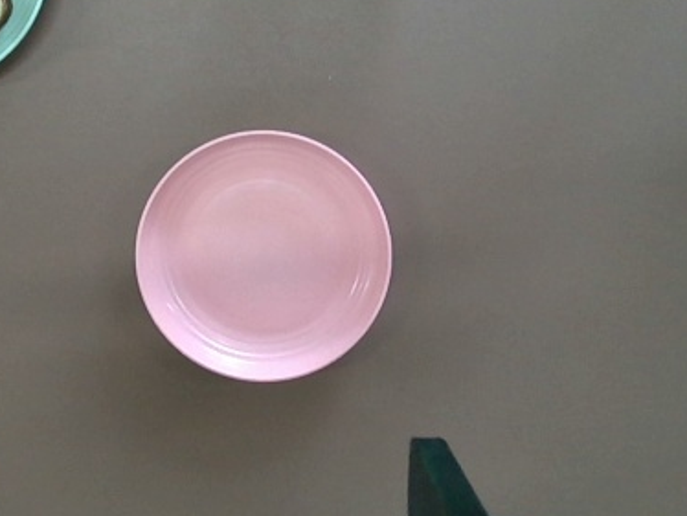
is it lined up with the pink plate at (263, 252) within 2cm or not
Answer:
No
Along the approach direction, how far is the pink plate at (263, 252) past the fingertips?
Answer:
0.405m
